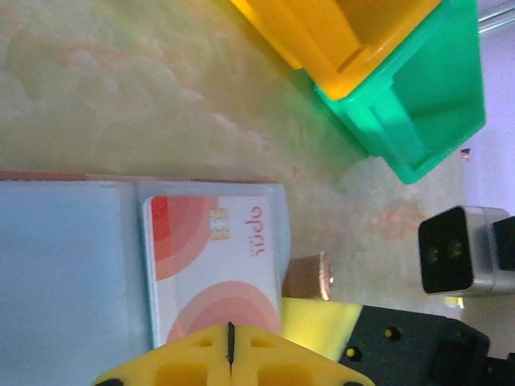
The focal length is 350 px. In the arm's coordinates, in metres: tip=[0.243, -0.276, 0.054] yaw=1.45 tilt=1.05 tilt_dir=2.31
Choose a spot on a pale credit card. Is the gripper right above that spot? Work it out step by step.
Pale credit card: at (210, 258)
Spot straight below the gripper: (170, 316)
Gap right in the picture ≈ 0.015 m
Gap up in the picture ≈ 0.020 m
Picture right, in the arm's axes = (cos(yaw), sin(yaw)) = (cos(1.45), sin(1.45)) = (0.121, 0.993)
Picture up, in the arm's axes = (-sin(yaw), cos(yaw)) = (-0.993, 0.121)
Move = gap right * picture right + gap up * picture up = 0.015 * (0.121, 0.993) + 0.020 * (-0.993, 0.121) = (-0.018, 0.017) m
Goal = tip + move = (0.243, -0.276) + (-0.018, 0.017) = (0.225, -0.259) m
Length of the move = sqrt((-0.018)^2 + 0.017^2) = 0.025 m
Lined up (within 0.02 m)? 0.025 >= 0.02, so no
